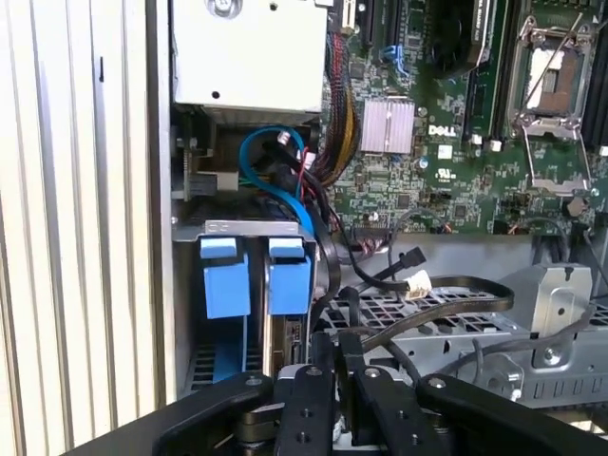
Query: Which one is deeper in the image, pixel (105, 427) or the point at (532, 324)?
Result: Pixel (105, 427)
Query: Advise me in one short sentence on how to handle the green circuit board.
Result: Hold it by its edges and avoid touching the components or contacts.
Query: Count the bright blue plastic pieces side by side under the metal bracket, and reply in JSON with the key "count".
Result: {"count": 2}
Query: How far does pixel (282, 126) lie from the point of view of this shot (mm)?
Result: 219 millimetres
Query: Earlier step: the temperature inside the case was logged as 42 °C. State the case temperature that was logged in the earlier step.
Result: The logged case temperature was 42 °C.
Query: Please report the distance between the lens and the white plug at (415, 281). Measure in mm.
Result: 220 millimetres
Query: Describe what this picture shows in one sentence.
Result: A black robotic gripper reaches into an open Dell computer with a green circuit board, loose cables, blue plastic parts and a perforated metal panel, beside a ridged pale surface.
